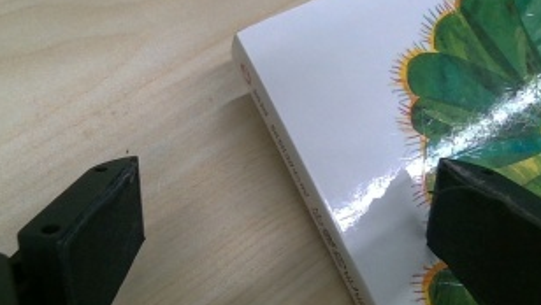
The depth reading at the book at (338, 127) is 98 mm.
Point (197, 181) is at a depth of 122 mm.
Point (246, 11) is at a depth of 151 mm.
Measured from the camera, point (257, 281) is 115 mm away.
